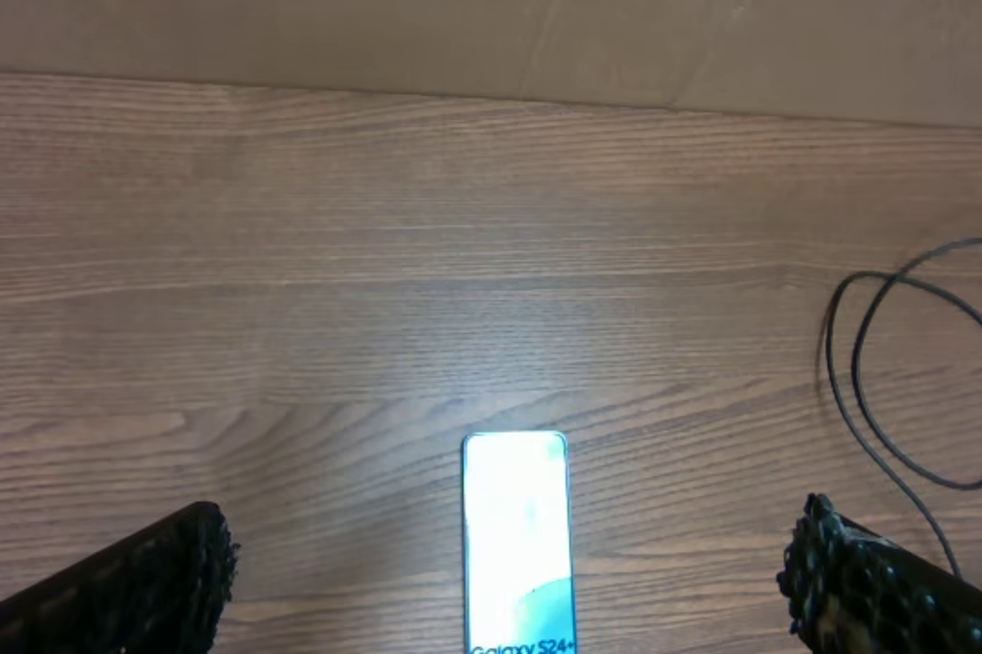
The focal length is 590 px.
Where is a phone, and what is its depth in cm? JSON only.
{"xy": [515, 480], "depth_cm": 42.1}
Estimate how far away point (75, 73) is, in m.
0.432
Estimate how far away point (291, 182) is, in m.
0.450
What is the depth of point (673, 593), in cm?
43.4
